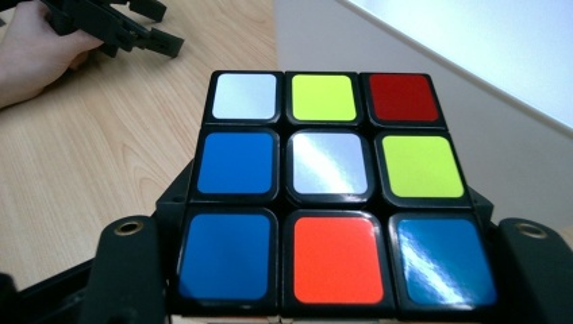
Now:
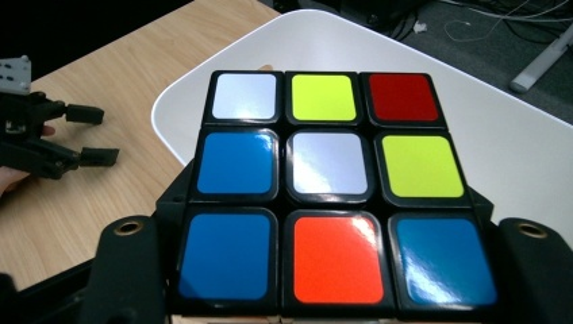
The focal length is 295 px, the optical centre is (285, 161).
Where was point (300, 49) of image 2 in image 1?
out of view
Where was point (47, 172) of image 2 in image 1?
[119, 40]
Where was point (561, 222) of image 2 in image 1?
out of view
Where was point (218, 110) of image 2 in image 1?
moved
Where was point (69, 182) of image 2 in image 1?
[129, 70]
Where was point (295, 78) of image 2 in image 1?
moved
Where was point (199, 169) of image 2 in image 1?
on the gripper
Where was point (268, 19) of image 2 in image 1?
out of view
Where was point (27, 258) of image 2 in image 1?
[89, 130]
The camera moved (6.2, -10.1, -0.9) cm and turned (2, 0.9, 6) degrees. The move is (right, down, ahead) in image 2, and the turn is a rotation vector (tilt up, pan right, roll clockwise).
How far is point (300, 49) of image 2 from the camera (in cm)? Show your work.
In image 1: out of view, so can't triangulate
Depth: about 28.9 cm
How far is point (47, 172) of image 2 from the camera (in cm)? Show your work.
In image 1: (119, 40)
Lens distortion: small
Corrected for the turn = (119, 40) rotated by (-2, -0.9, -6) degrees = (104, 69)
Shift in y = 69 - 172 = -103 px
Pixels from centre = 69 - 161 = -92 px
Depth = (focal length * move down - pixels from centre * move ahead) / shift = (295 * (-10.1) - (-92) * (-0.9)) / (-103) = (-2979.5 - 82.8) / (-103) = -3062.3 / (-103) = 29.7 cm
